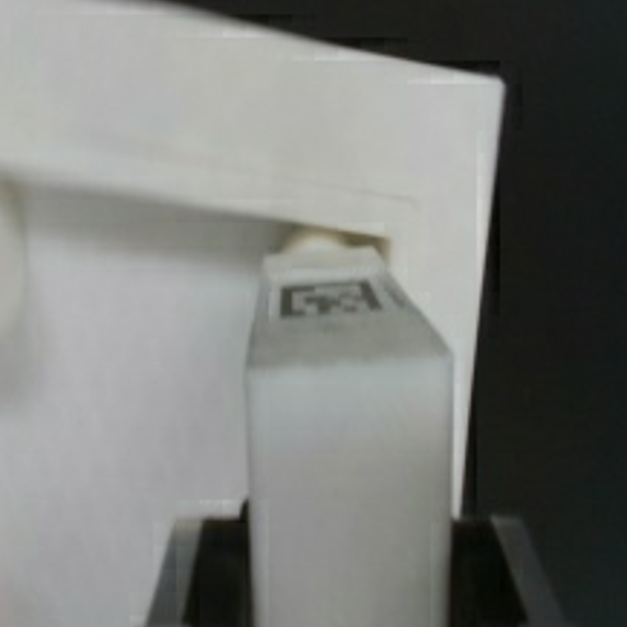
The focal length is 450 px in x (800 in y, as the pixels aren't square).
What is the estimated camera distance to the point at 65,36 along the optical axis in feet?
0.39

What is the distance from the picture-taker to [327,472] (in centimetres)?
7.0

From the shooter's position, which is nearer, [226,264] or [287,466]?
[287,466]

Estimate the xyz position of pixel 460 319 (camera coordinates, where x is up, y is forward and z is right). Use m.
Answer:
(-0.001, 0.129, 0.042)

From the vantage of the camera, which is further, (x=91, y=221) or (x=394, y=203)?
(x=91, y=221)

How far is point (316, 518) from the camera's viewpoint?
0.07 m

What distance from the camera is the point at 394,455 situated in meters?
0.07

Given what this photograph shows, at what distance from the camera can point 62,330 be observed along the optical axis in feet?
0.52

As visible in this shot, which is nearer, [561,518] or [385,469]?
[385,469]

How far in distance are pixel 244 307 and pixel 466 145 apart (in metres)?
0.08

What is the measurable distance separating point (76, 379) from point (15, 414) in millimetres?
24

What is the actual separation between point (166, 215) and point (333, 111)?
64mm

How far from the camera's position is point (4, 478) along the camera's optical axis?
16.8cm

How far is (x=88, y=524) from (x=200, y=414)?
0.05 metres

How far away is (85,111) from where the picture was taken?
122 mm

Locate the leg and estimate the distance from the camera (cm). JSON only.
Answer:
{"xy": [351, 426], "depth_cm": 6.9}

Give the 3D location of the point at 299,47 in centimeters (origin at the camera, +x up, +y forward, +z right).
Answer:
(3.9, 11.8, -0.4)

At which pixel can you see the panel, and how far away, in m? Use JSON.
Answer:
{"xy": [166, 310], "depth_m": 0.158}

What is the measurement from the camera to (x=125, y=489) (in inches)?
6.63
